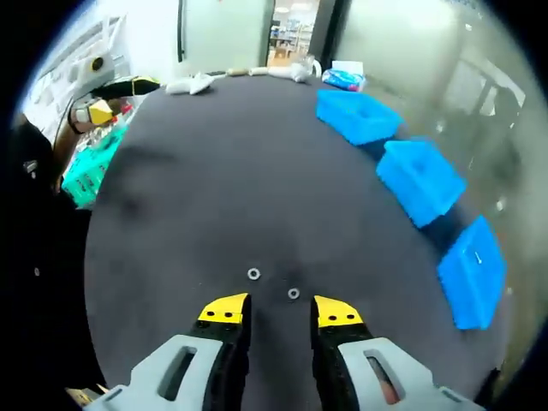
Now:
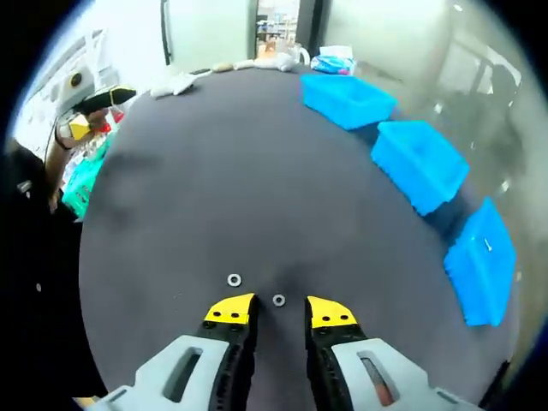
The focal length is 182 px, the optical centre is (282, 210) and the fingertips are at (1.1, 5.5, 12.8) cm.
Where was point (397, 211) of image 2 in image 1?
[397, 223]
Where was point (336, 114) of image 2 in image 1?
[346, 129]
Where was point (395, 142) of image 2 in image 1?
[399, 160]
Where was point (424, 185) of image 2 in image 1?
[422, 200]
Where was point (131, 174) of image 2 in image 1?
[144, 167]
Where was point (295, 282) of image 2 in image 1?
[303, 281]
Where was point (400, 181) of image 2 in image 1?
[400, 196]
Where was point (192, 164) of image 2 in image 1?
[208, 165]
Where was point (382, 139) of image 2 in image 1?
[387, 157]
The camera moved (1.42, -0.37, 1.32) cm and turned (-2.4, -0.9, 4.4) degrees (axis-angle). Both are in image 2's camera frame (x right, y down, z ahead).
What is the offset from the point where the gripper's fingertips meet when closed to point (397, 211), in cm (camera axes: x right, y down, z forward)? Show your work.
In image 1: (397, 223)
Lens distortion: too large to triangulate
Depth by eye ≈ 17.2 cm
Right of the camera ≈ 12.8 cm
Down from the camera ≈ 0.0 cm
From the fingertips = (right, down, depth) - fingertips = (12.8, 0.0, 17.2) - (1.1, 5.5, 12.8) = (11.7, -5.5, 4.4) cm
Would closing now pinch that exact spot? no
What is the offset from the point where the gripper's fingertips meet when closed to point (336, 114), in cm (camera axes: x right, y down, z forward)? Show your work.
In image 1: (346, 129)
Lens distortion: too large to triangulate
Depth by eye ≈ 24.3 cm
Right of the camera ≈ 8.3 cm
Down from the camera ≈ -14.9 cm
From the fingertips = (right, down, depth) - fingertips = (8.3, -14.9, 24.3) - (1.1, 5.5, 12.8) = (7.2, -20.4, 11.5) cm
Would closing now pinch that exact spot? no
